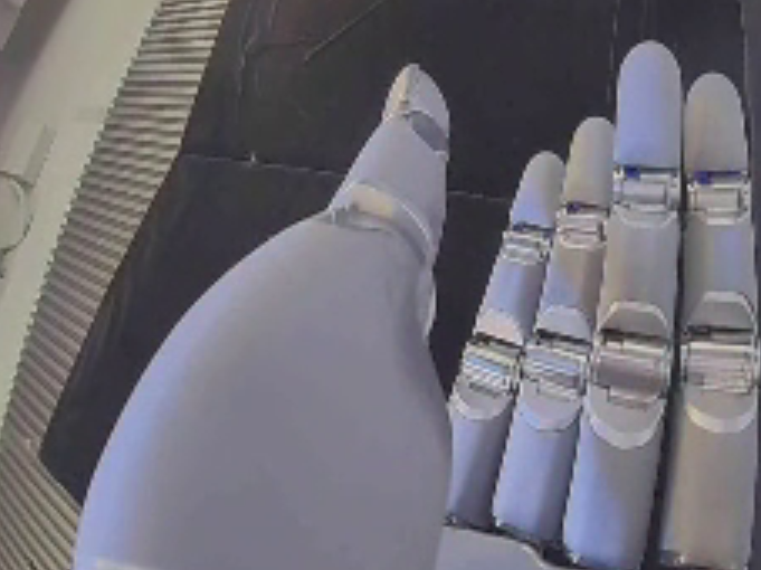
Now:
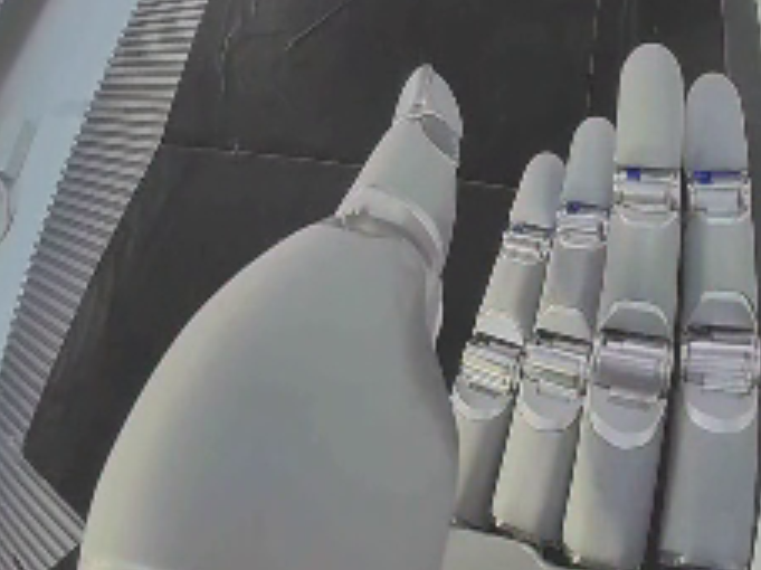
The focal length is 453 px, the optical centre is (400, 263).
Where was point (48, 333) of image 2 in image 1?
[65, 338]
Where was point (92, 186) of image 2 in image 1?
[109, 192]
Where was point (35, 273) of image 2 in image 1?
[53, 277]
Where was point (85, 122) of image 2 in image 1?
[103, 129]
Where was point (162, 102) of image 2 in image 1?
[180, 110]
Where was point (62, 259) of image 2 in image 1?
[80, 266]
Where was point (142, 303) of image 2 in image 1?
[160, 312]
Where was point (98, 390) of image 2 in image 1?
[115, 397]
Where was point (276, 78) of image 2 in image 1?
[294, 91]
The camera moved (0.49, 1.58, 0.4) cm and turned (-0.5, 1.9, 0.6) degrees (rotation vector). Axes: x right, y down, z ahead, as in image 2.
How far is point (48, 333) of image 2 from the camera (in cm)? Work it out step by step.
In image 1: (65, 338)
Lens distortion: too large to triangulate
Depth by eye ≈ 113.2 cm
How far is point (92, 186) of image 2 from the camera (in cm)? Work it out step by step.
In image 1: (109, 192)
Lens distortion: too large to triangulate
Depth by eye ≈ 123.6 cm
